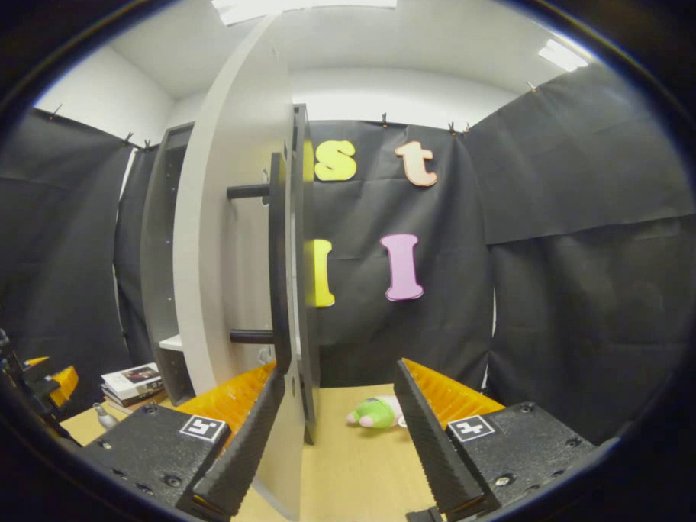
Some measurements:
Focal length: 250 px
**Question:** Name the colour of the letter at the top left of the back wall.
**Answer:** Yellow

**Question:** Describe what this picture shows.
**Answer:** A two-fingered gripper with orange pads faces an open cabinet door with a dark handle, with a soft-looking green toy on a wooden table and colourful letters on black cloth behind.

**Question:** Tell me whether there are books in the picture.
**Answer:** Yes

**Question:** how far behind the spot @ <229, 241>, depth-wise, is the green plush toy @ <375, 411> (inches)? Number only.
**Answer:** 12.8

